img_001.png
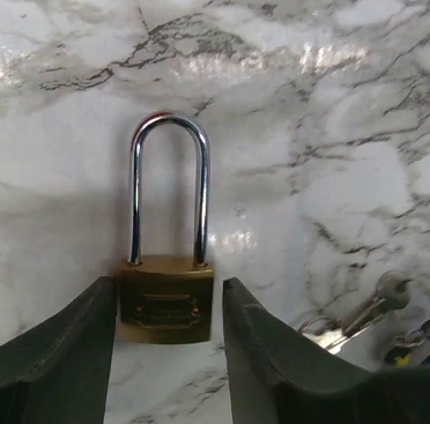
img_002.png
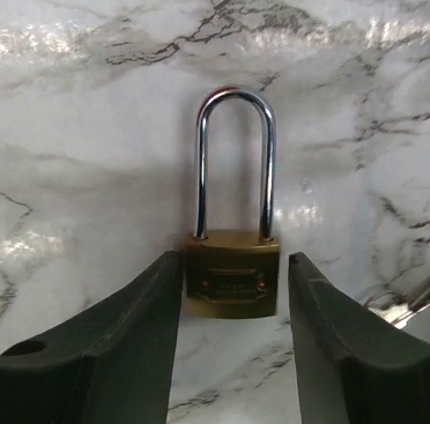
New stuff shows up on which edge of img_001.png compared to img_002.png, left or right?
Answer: right
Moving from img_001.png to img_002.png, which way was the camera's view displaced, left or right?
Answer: left
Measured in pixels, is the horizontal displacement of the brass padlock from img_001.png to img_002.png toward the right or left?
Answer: right
